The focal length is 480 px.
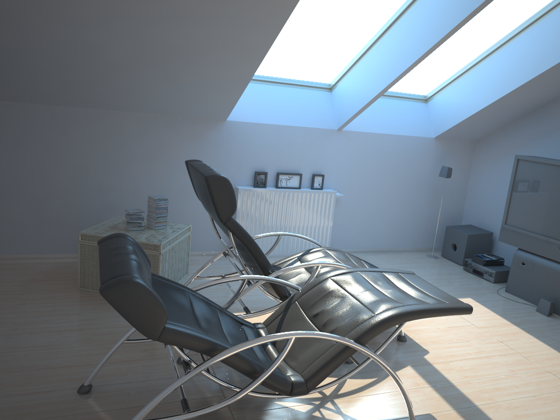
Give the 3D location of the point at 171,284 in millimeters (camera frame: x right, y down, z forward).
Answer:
(-608, 415, 2718)

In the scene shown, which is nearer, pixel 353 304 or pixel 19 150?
pixel 353 304

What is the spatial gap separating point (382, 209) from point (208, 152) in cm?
235

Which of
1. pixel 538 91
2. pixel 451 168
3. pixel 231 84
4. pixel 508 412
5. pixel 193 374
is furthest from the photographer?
pixel 451 168

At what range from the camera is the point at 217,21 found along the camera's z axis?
3.53m

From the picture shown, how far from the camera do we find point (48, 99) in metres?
4.43

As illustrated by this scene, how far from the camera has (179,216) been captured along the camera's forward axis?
17.1 ft

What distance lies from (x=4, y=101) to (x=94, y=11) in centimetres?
169

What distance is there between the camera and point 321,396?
2.96 meters

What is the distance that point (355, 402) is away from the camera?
2.94m

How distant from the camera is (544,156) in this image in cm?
544

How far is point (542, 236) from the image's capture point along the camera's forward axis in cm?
486

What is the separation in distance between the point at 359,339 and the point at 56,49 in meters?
3.09

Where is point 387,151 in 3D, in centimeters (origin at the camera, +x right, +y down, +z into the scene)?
(132, -72, 596)

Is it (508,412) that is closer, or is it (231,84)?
(508,412)

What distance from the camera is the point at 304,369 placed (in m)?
2.51

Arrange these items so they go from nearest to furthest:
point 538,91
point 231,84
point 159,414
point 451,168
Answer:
point 159,414
point 231,84
point 538,91
point 451,168

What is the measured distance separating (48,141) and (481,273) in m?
4.82

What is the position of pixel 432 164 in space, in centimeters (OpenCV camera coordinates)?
(196, -58, 624)

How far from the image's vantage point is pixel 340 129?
5664 mm

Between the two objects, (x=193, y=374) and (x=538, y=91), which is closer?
(x=193, y=374)

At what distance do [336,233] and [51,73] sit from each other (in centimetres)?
354

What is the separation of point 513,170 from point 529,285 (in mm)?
1209
